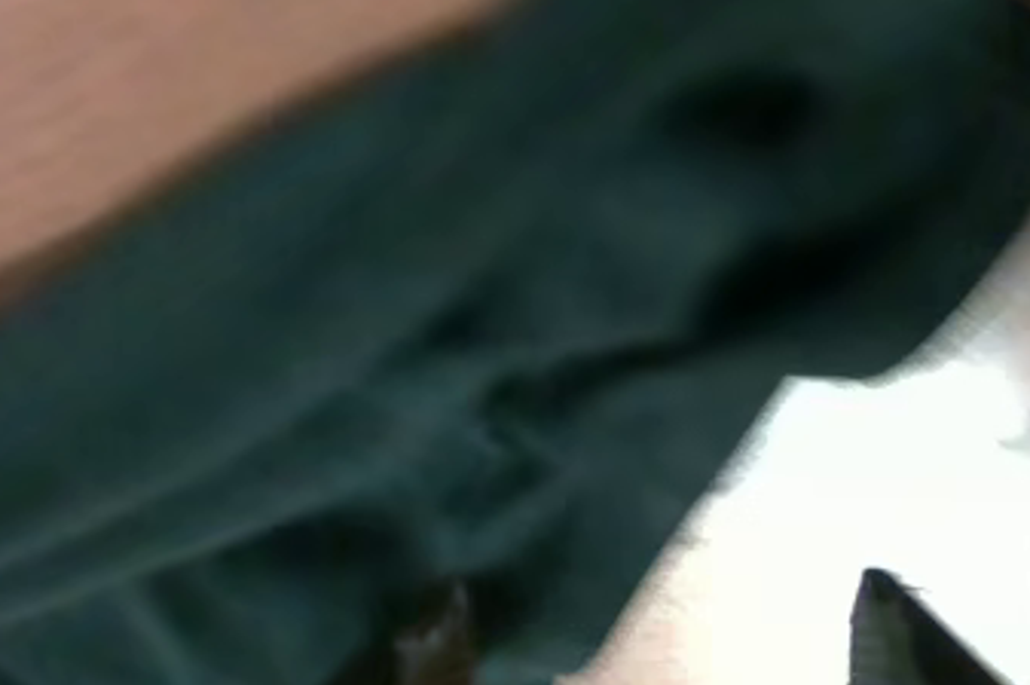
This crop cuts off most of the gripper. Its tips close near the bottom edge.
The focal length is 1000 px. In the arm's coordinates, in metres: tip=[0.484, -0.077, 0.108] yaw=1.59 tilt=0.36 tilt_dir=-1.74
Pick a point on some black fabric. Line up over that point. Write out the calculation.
Black fabric: at (401, 368)
Spot straight below the gripper: (856, 273)
Gap right in the picture ≈ -0.106 m
Gap up in the picture ≈ -0.036 m
Picture right, in the arm's axes = (cos(yaw), sin(yaw)) = (cos(1.59), sin(1.59)) = (-0.019, 1.000)
Picture up, in the arm's axes = (-sin(yaw), cos(yaw)) = (-1.000, -0.019)
Move = gap right * picture right + gap up * picture up = -0.106 * (-0.019, 1.000) + (-0.036) * (-1.000, -0.019) = (0.038, -0.105) m
New position = tip + move = (0.484, -0.077) + (0.038, -0.105) = (0.522, -0.182) m
Length of the move = sqrt(0.038^2 + (-0.105)^2) = 0.112 m
Lined up before moving (within 0.02 m)? 0.112 >= 0.02, so no
